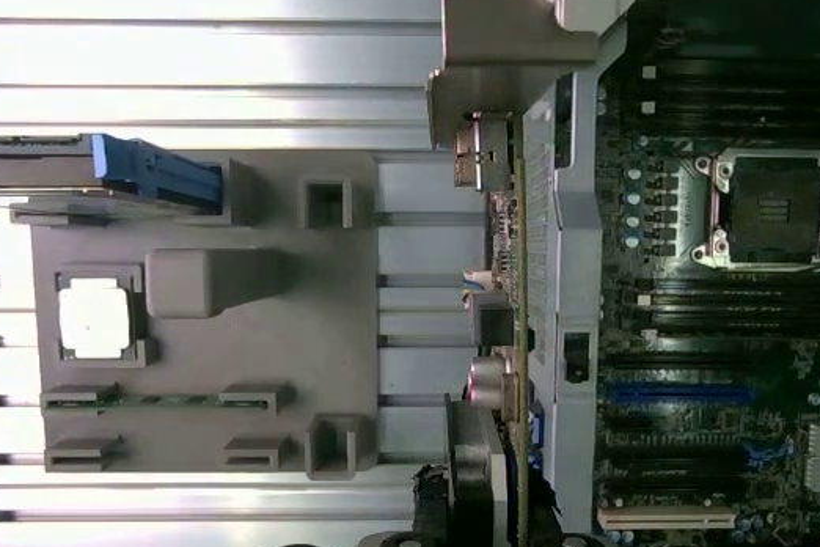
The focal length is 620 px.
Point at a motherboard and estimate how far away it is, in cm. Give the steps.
Location: (776, 195)
Endpoints: (775, 62), (775, 541)
Span in pixels = 541 - 62 = 479 px
True span ≈ 30.8 cm
Distance = focal length * true span / span in pixels = 620 * 30.8 / 479 = 39.9 cm
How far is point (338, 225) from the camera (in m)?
0.382
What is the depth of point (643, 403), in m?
0.398
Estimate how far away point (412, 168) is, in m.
0.397
